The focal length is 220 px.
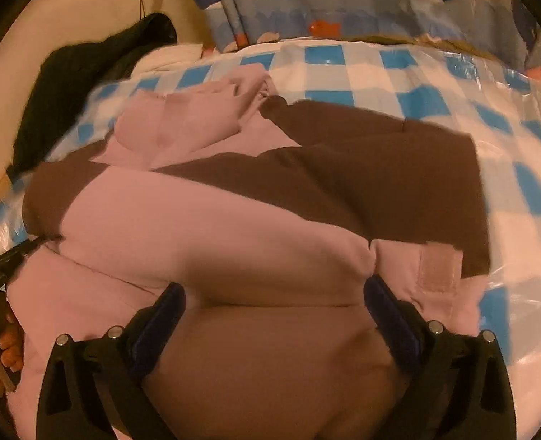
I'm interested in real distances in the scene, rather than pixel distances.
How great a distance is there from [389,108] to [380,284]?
0.734 feet

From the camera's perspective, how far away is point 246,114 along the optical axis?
0.218m

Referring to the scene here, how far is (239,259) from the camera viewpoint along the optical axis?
115 millimetres

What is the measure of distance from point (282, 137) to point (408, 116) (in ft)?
0.502

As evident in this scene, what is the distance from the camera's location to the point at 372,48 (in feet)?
0.852

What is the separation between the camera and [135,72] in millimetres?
361

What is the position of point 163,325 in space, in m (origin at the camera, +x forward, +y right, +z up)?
(0.079, -0.046, -0.045)

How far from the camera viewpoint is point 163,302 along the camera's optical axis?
3.31 inches

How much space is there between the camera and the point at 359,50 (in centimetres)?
26.3

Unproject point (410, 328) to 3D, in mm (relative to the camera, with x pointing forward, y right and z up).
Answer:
(62, 51, -40)

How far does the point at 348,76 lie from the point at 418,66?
12.3 centimetres

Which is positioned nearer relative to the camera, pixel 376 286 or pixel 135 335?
pixel 135 335

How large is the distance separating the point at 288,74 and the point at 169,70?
295mm

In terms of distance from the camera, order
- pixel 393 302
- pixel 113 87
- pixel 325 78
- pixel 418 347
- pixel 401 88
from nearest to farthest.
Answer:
pixel 418 347
pixel 393 302
pixel 401 88
pixel 325 78
pixel 113 87

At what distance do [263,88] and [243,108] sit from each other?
0.048 meters

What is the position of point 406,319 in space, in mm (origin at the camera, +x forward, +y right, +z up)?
(67, 52, -38)

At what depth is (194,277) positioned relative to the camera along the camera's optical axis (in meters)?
0.118

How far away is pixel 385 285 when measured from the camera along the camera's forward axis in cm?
8.9

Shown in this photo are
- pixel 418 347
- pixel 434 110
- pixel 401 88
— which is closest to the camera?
pixel 418 347

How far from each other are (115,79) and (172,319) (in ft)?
1.885

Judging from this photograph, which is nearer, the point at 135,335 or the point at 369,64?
the point at 135,335

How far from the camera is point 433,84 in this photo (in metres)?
0.196

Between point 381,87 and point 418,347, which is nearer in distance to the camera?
point 418,347
